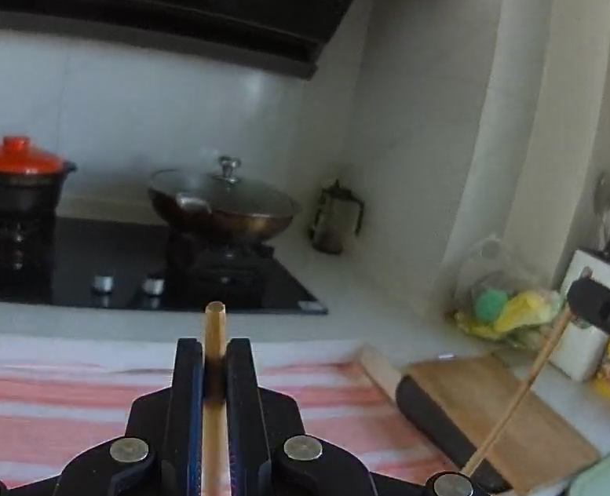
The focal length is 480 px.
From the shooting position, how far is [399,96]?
46.01 inches

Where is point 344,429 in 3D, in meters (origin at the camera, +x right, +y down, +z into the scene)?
(0.066, 0.269, 0.689)

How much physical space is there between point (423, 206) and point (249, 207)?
424mm

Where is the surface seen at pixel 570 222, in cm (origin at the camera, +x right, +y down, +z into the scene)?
(57.9, -4.8, 93.6)

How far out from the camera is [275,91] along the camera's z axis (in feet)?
4.05

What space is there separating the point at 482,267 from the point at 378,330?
281mm

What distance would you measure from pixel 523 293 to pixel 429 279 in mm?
227

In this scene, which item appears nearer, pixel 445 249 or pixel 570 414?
pixel 570 414

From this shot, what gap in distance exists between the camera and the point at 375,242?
4.010 feet

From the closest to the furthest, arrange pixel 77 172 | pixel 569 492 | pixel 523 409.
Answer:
pixel 569 492
pixel 523 409
pixel 77 172

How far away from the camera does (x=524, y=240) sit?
3.409ft

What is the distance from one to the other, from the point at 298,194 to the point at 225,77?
389 millimetres

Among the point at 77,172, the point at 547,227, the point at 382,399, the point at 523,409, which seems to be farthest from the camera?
the point at 77,172

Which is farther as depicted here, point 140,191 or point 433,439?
point 140,191

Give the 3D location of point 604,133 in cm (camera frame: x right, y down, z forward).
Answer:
(66.8, -23.5, 89.5)

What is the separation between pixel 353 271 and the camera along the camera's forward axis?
1.23 meters

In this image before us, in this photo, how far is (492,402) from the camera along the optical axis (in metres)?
0.71

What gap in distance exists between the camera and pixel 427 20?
1071 millimetres

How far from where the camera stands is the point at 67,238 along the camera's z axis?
3.017 ft

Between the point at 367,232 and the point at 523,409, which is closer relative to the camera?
the point at 523,409

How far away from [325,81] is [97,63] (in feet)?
2.01

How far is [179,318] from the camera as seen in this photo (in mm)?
765

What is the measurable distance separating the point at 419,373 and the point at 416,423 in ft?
0.27
